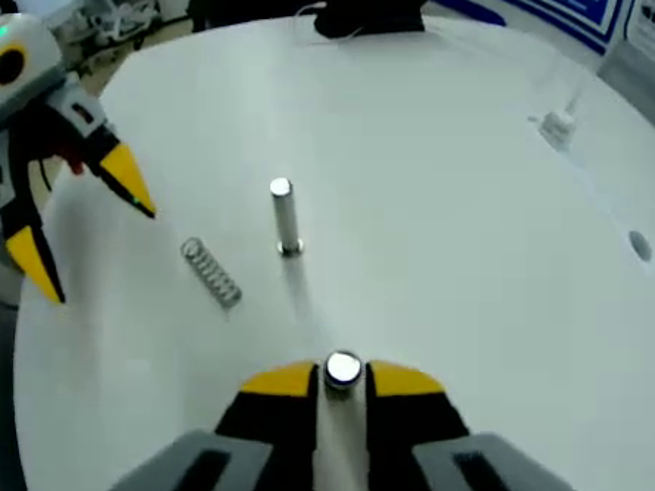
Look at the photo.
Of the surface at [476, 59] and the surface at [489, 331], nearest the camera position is the surface at [489, 331].
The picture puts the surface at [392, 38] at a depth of 17.7 inches.
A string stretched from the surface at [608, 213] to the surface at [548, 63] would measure 19.8 inches.
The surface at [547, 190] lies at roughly 9.4 inches from the camera.
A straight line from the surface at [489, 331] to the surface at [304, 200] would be 6.2 inches long.
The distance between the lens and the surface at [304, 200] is 9.0 inches.
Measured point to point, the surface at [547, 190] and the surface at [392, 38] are 15.4 inches apart.
